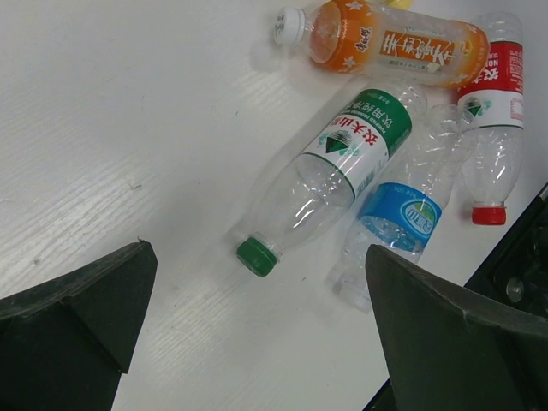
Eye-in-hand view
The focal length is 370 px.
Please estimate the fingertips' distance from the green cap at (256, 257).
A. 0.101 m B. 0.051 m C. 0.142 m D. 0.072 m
C. 0.142 m
